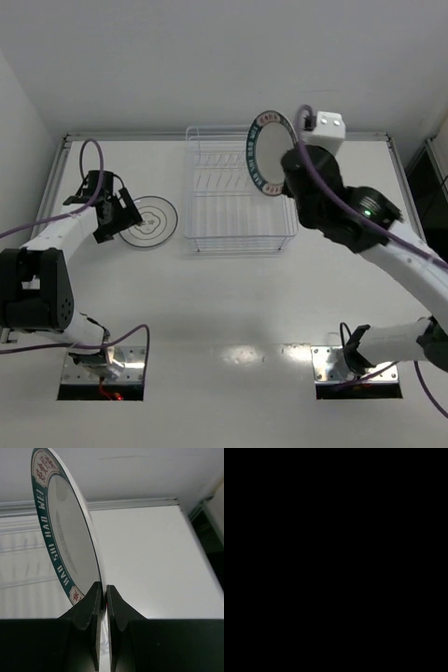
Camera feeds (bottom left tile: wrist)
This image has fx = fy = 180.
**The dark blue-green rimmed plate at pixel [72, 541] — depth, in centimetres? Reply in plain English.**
In this image, the depth of the dark blue-green rimmed plate at pixel [72, 541] is roughly 19.2 centimetres.

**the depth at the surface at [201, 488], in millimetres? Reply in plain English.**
Seen from the camera, the surface at [201, 488] lies at a depth of 784 millimetres.

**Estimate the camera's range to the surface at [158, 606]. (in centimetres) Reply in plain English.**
Along the camera's viewing axis, the surface at [158, 606] is 52.8 centimetres out.

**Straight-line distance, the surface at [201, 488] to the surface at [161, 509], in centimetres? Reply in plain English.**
Measured point to point, the surface at [201, 488] and the surface at [161, 509] are 23.7 centimetres apart.

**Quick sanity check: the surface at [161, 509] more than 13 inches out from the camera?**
Yes

